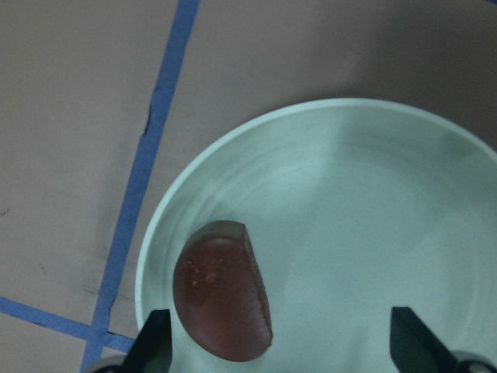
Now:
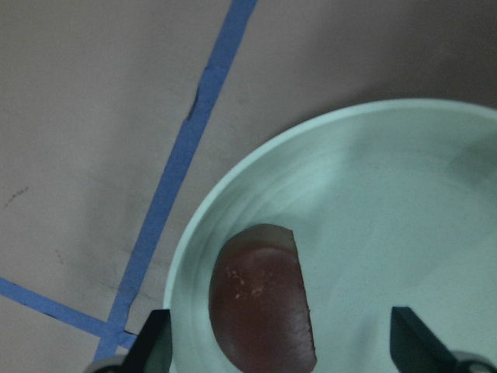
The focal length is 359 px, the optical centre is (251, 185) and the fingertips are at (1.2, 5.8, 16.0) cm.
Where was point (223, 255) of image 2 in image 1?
[182, 250]
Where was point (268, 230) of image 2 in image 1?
[221, 224]
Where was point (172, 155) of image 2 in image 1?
[134, 167]
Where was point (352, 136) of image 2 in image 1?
[291, 134]
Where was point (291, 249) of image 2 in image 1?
[239, 237]
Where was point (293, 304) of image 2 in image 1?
[244, 285]
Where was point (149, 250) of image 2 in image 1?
[122, 255]
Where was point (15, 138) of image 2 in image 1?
out of view
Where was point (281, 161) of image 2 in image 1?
[227, 162]
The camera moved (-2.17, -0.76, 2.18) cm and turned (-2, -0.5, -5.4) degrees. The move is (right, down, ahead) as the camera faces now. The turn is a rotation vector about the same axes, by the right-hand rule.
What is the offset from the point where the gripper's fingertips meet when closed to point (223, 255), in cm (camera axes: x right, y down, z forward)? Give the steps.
Match in image 1: (182, 250)
Lens distortion: small
Corrected for the turn = (182, 250) rotated by (2, 0.5, 5.4) degrees = (180, 230)
Disparity in x = 180 - 223 = -43 px
Pixels from centre = 180 - 251 = -71 px
Depth = (focal length * move right - pixels from centre * move ahead) / disparity = (359 * (-2.17) - (-71) * 2.18) / (-43) = (-779.03 - (-154.78)) / (-43) = -624.25 / (-43) = 14.5 cm
Right of the camera = (x - centre x) * depth / focal length = (223 - 251) * 14.5 / 359 = -1.1 cm
Down from the camera = (y - centre y) * depth / focal length = (255 - 185) * 14.5 / 359 = 2.8 cm
From the fingertips = (right, down, depth) - fingertips = (-1.1, 2.8, 14.5) - (1.2, 5.8, 16.0) = (-2.3, -3.0, -1.5) cm
Between the fingers? no
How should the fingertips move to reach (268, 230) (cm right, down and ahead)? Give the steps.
Match in image 1: (221, 224)
Lens distortion: small
Corrected for the turn = (221, 224) rotated by (2, 0.5, 5.4) degrees = (221, 209)
Disparity in x = 221 - 268 = -47 px
Pixels from centre = 221 - 251 = -30 px
Depth = (focal length * move right - pixels from centre * move ahead) / disparity = (359 * (-2.17) - (-30) * 2.18) / (-47) = (-779.03 - (-65.4)) / (-47) = -713.63 / (-47) = 15.2 cm
Right of the camera = (x - centre x) * depth / focal length = (268 - 251) * 15.2 / 359 = 0.7 cm
Down from the camera = (y - centre y) * depth / focal length = (230 - 185) * 15.2 / 359 = 1.9 cm
From the fingertips = (right, down, depth) - fingertips = (0.7, 1.9, 15.2) - (1.2, 5.8, 16.0) = (-0.5, -3.9, -0.8) cm
Between the fingers? no
